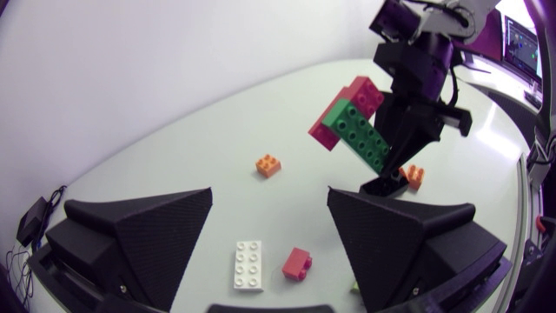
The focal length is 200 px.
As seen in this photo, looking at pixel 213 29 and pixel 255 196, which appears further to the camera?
pixel 213 29

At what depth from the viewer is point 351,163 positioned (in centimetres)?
32.5

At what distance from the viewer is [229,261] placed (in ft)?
0.722

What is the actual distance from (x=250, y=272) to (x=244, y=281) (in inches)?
0.51

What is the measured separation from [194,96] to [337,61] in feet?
2.145

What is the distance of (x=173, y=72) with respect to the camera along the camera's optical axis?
547 mm

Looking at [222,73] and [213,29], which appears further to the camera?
[222,73]

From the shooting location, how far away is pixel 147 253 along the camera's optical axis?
4.9 cm

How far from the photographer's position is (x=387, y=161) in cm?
18.4

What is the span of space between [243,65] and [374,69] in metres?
0.529

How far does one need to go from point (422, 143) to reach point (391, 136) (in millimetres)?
46

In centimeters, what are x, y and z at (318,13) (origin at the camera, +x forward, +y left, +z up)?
(73.7, -22.4, 57.7)

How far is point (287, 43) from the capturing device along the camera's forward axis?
727 millimetres

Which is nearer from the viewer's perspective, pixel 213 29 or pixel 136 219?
pixel 136 219

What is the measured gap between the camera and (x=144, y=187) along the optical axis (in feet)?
1.187

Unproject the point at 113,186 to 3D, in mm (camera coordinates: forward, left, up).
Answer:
(379, 397, -115)

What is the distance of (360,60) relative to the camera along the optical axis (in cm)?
82.3
